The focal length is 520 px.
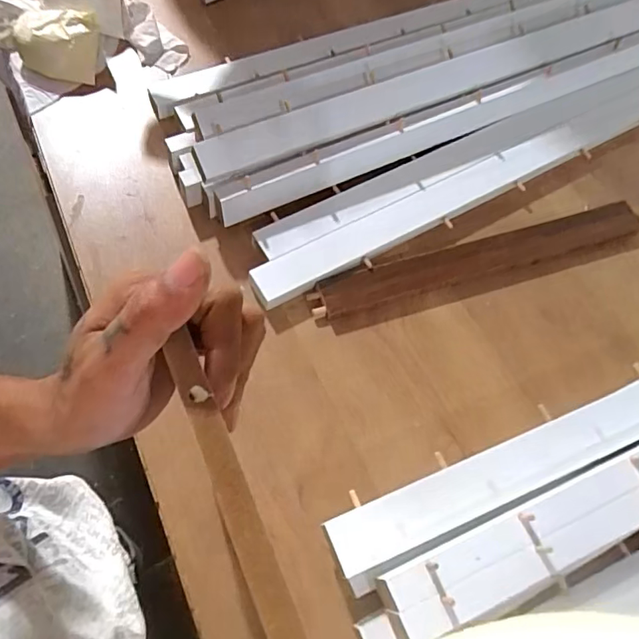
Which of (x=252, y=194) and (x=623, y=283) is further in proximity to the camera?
(x=623, y=283)

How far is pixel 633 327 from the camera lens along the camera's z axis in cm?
70.9

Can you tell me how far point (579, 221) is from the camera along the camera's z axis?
739mm

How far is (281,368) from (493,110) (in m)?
0.49

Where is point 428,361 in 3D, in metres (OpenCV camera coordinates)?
(0.125, 0.047, 0.645)

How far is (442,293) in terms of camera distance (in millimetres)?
673

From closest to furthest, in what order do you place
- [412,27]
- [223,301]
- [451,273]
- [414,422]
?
[223,301], [414,422], [451,273], [412,27]

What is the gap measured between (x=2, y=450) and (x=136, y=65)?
27.64 inches

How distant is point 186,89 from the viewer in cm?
72.6

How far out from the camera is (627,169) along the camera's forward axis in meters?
0.80

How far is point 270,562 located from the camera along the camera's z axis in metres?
0.18

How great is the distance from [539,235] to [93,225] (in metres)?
0.59

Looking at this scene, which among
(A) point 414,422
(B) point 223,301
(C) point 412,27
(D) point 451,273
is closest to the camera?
(B) point 223,301

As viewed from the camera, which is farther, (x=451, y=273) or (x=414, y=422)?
(x=451, y=273)

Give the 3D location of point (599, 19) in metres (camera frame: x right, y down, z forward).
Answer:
(0.421, -0.457, 0.805)

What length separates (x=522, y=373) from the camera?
668 millimetres

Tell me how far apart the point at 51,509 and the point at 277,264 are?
347 millimetres

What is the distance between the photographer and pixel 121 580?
0.42 m

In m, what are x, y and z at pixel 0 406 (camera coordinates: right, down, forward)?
(-0.162, 0.044, 0.253)

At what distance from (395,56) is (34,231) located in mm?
1357

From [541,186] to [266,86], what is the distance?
0.41 meters

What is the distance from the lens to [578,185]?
77.7 cm

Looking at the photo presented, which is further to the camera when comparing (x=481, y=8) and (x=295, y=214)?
(x=481, y=8)
